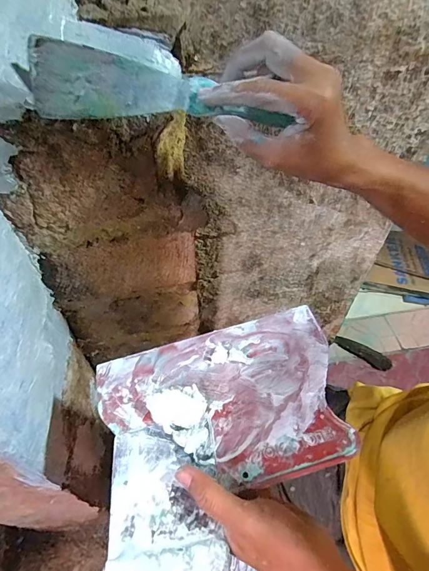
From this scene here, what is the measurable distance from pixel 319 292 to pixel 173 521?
1.439ft

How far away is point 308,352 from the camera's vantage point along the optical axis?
1.081 ft

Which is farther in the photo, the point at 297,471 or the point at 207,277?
the point at 207,277

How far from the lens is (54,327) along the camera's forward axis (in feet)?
1.378

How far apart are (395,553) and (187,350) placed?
0.262 m

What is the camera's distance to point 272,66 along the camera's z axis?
257mm

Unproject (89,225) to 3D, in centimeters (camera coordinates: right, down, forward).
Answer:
(-12.2, -5.9, 35.5)

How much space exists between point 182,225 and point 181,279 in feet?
0.284

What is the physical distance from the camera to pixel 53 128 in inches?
10.90

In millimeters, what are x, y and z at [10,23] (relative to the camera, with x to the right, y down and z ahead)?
(-137, -176, 243)

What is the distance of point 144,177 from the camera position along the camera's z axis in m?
0.329

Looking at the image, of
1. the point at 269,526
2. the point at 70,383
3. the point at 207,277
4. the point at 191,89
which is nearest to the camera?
the point at 269,526

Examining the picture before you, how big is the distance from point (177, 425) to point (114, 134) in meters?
0.243

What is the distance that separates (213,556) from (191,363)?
14.8 centimetres

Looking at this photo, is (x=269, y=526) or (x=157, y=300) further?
(x=157, y=300)

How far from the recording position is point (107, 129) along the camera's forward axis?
0.289 meters

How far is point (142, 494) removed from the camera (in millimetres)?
265

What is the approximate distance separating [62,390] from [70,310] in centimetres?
9.7

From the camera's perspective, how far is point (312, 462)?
0.881ft

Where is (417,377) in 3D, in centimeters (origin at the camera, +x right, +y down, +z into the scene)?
(44.8, 20.2, 79.9)

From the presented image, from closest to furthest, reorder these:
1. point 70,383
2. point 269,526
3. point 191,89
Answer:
point 269,526, point 191,89, point 70,383

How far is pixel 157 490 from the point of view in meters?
0.266
